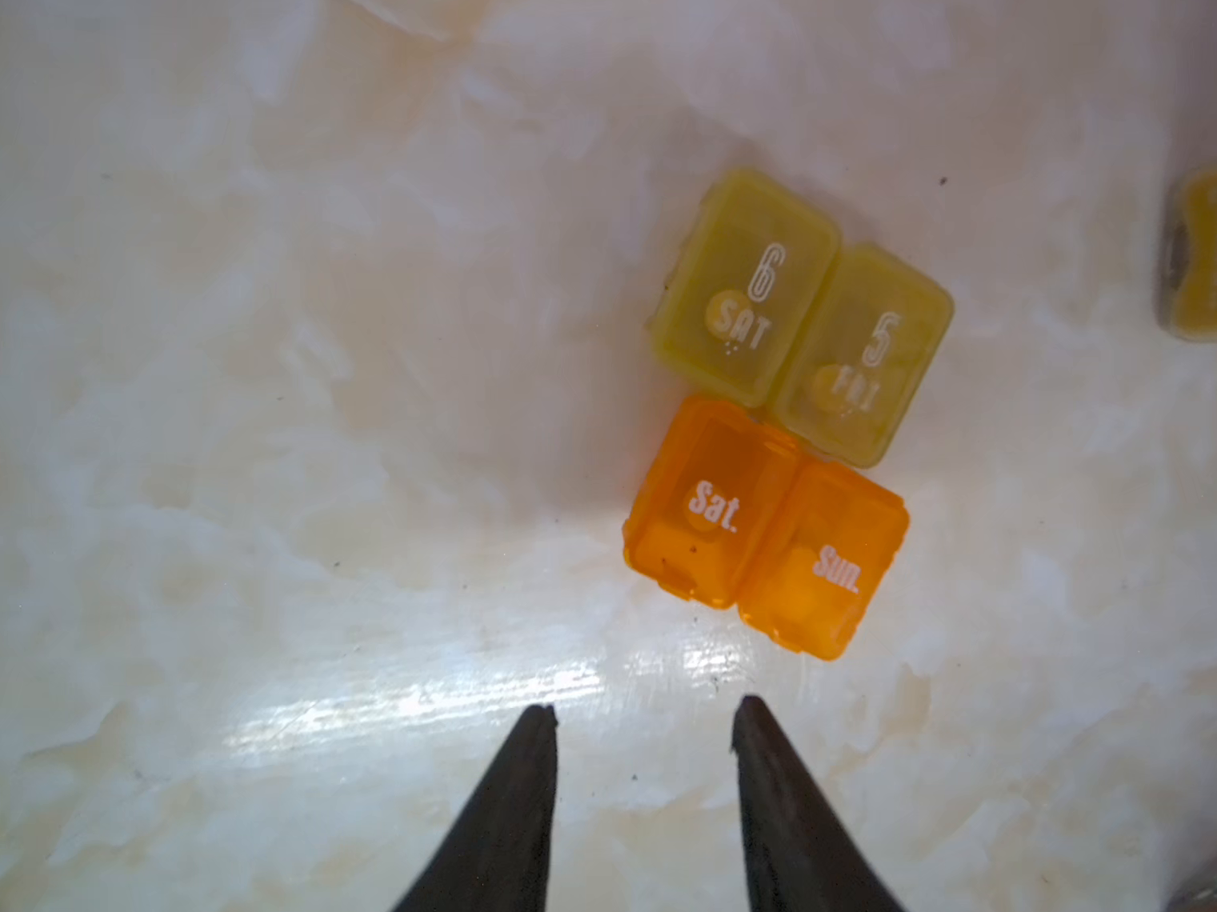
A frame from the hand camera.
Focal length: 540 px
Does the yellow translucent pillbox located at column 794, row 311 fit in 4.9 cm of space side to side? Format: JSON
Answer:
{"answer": true}
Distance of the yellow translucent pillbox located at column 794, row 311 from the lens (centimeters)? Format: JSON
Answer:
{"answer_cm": 12.0}
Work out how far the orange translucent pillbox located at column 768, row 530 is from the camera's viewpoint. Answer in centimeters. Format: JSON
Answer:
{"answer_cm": 12.4}
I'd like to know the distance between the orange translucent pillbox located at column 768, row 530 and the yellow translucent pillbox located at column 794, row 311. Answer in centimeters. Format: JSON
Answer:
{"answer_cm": 4.7}
